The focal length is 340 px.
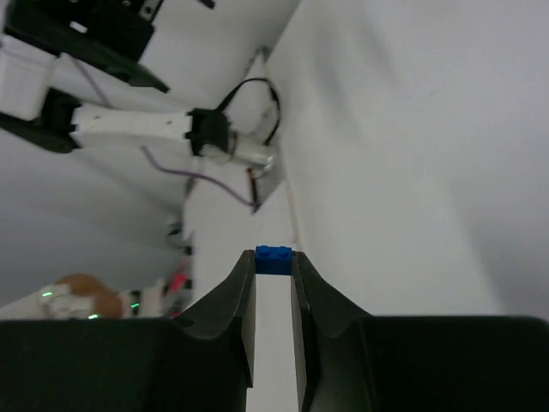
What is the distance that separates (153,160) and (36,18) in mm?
897

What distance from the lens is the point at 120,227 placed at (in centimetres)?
144.2

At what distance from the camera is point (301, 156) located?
587 mm

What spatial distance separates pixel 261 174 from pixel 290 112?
135 mm

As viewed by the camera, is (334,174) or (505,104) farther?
(334,174)

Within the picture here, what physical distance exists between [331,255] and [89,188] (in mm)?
1079

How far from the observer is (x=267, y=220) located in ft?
2.119

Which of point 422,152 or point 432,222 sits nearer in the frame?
point 432,222

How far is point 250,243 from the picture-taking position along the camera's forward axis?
0.694 metres

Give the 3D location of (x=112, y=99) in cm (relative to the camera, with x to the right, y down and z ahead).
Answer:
(-46.0, -30.2, 91.6)

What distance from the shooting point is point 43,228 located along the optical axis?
1.367 m

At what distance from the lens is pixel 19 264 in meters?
1.564

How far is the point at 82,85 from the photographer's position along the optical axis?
2.823 feet

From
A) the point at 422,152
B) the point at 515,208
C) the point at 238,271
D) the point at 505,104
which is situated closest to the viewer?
the point at 238,271

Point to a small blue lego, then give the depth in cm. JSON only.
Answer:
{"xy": [273, 255], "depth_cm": 14.1}

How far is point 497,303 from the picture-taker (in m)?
0.275

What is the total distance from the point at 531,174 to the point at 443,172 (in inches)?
3.17

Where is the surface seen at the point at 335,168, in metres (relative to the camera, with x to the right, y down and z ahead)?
(0.081, -0.061, 0.496)
